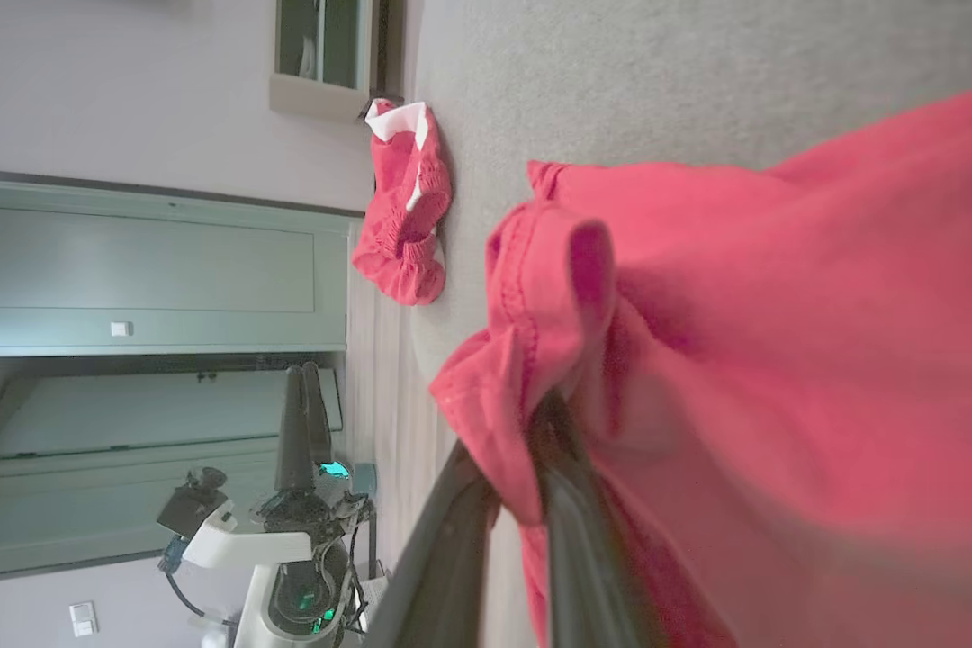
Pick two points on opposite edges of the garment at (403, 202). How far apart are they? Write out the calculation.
Real size ≈ 18.8 cm
Edges: (395, 299), (413, 103)
Size in pixels = sqrt((413 - 395)^2 + (299 - 103)^2) = 197 px
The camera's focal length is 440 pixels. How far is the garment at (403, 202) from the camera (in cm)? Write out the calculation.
Distance = focal length * real size / size in pixels = 440 * 18.8 / 197 = 42.0 cm
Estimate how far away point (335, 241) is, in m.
2.32
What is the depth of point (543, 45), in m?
0.24
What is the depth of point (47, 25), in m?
1.50
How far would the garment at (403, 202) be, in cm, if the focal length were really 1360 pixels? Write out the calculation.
Distance = focal length * real size / size in pixels = 1360 * 18.8 / 197 = 129.8 cm
